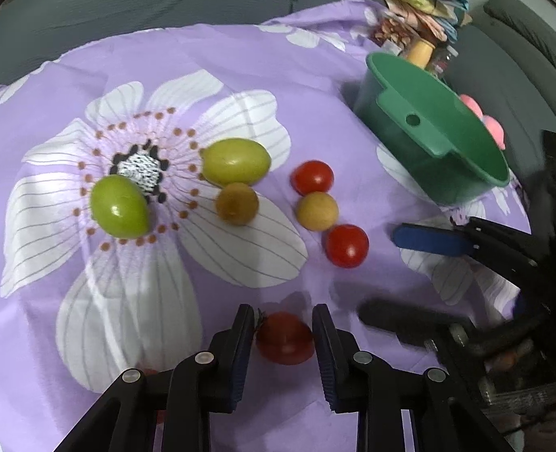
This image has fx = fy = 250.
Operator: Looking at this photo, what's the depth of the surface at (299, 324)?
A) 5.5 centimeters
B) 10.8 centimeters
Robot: B
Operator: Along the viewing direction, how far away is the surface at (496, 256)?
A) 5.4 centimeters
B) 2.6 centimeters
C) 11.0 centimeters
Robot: C
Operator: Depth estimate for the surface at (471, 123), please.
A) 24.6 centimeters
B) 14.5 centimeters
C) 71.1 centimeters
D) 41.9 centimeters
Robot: A
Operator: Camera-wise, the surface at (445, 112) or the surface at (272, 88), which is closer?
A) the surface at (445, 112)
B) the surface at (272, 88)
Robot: B
